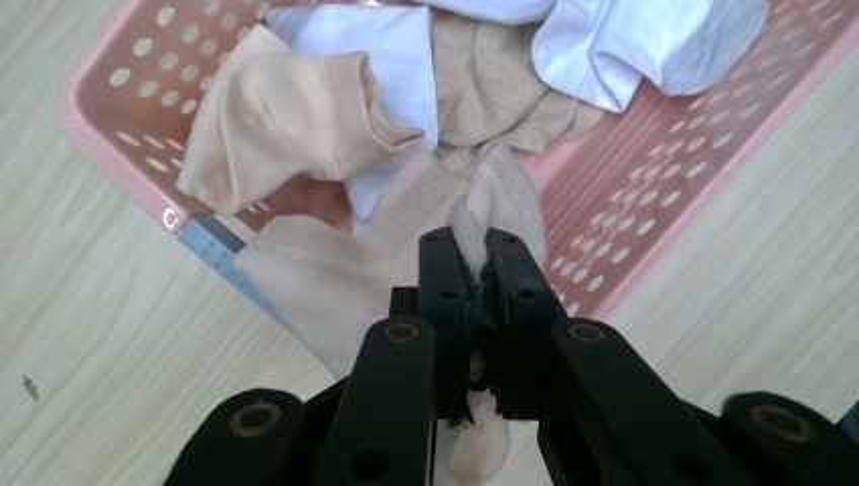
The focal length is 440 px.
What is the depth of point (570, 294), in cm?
19.3
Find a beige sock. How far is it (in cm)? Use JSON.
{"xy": [290, 120], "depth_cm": 19.6}
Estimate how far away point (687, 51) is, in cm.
22.9
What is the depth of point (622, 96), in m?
0.23
